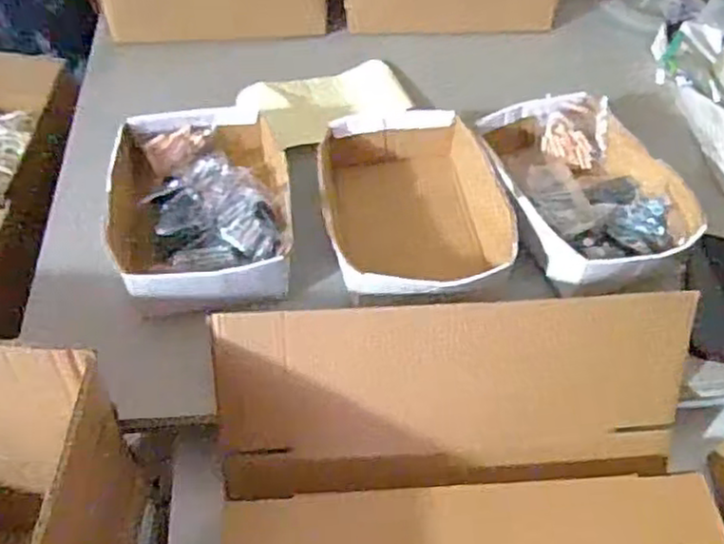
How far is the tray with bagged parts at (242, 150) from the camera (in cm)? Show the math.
Edges: (199, 109), (199, 310)
Real size ≈ 22.4 cm
Apparent size = 310 − 109 = 201 px
Focal length ≈ 690 px
Distance from the camera = focal length × real size / apparent size = 690 × 22.4 / 201 = 76.9 cm
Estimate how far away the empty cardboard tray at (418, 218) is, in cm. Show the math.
Edges: (321, 213), (515, 213)
Real size ≈ 21.8 cm
Apparent size = 515 − 321 = 194 px
Distance from the camera = focal length × real size / apparent size = 690 × 21.8 / 194 = 77.5 cm
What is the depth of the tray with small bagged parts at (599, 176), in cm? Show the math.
Edges: (573, 93), (660, 287)
Real size ≈ 24.8 cm
Apparent size = √((660 − 573)² + (287 − 93)²) = 213 px
Distance from the camera = focal length × real size / apparent size = 690 × 24.8 / 213 = 80.3 cm
